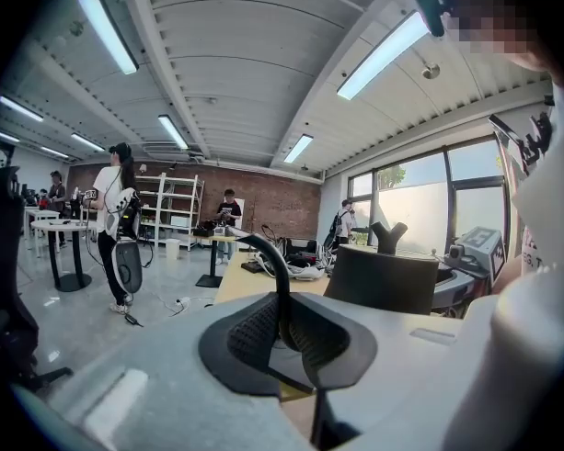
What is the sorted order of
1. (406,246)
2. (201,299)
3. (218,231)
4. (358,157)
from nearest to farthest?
(201,299)
(218,231)
(406,246)
(358,157)

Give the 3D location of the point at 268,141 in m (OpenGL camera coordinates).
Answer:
(-0.321, 1.977, -2.976)

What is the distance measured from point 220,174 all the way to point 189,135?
55.07 inches

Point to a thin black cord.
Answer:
[276, 269]

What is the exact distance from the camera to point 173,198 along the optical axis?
3.39 metres

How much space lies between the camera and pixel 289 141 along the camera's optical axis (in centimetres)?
290.3

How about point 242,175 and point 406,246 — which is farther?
point 242,175

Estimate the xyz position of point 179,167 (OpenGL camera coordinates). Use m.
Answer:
(-3.068, 1.759, -3.444)

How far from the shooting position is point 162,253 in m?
2.49

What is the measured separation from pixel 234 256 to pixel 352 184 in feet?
12.97

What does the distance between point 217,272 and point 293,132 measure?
3089 millimetres

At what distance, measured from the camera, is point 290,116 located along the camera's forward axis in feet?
6.71

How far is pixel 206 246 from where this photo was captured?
11.883 feet

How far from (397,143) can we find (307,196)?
9.872 feet

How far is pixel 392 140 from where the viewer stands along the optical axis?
6.485 feet

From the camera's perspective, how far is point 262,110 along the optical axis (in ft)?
6.43

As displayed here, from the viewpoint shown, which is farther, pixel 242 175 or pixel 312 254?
pixel 242 175

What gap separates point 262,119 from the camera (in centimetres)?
221.0
